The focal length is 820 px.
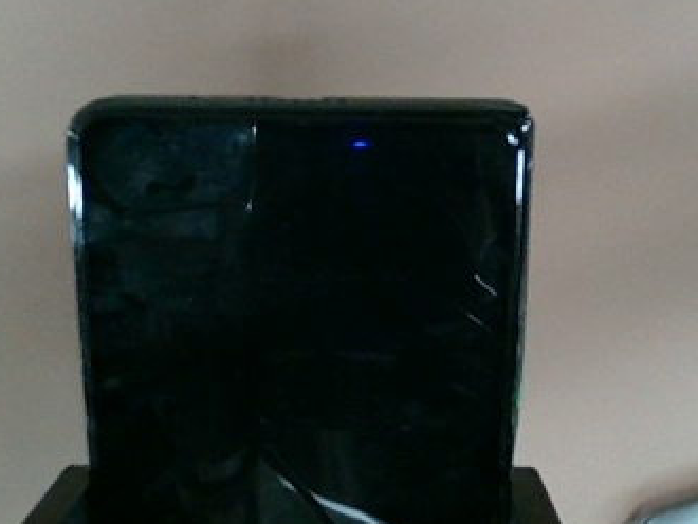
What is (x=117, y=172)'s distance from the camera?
0.418 ft

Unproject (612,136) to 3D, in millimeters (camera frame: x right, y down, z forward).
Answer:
(102, -49, 316)

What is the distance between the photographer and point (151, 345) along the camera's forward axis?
0.448 ft

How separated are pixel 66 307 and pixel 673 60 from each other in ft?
0.802

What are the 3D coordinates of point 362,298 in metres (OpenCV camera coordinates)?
(0.002, 0.006, 0.132)

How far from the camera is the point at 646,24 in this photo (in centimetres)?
29.5

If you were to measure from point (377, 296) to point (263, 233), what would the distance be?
0.068ft

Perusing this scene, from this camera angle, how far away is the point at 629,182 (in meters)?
0.328

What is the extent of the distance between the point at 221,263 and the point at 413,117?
0.038 meters

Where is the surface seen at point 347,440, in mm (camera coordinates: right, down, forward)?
(0, 30, 140)

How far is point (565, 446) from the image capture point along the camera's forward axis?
0.395m

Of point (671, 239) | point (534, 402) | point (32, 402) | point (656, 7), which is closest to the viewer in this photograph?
point (656, 7)

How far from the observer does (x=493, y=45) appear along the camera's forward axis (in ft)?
0.937

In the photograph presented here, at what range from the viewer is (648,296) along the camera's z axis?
1.184 feet

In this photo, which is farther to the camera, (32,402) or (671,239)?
(671,239)

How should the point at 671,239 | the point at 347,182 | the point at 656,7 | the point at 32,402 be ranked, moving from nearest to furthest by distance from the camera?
the point at 347,182 < the point at 656,7 < the point at 32,402 < the point at 671,239

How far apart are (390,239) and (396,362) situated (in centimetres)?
2.1

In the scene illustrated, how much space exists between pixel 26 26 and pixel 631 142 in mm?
224

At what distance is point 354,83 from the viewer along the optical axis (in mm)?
282

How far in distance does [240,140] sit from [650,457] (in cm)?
35.0

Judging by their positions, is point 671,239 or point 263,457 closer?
point 263,457

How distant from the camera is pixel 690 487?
429 mm

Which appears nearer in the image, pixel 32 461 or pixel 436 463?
pixel 436 463
